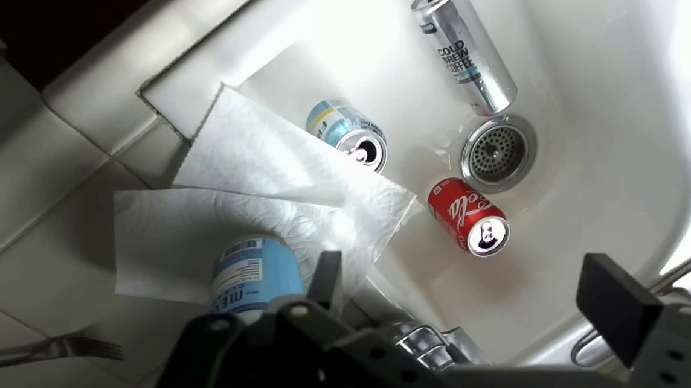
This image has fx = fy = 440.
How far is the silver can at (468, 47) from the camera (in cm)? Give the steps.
Physical size ≈ 5.7 cm
Endpoints: (444, 63), (488, 35)
Size in the image = √((488 - 444)² + (63 - 35)²) = 52 px
Distance from the camera = focal length · physical size / size in the image = 440 · 5.7 / 52 = 48.2 cm
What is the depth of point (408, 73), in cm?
53.0
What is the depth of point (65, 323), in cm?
36.5
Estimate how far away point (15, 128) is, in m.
0.29
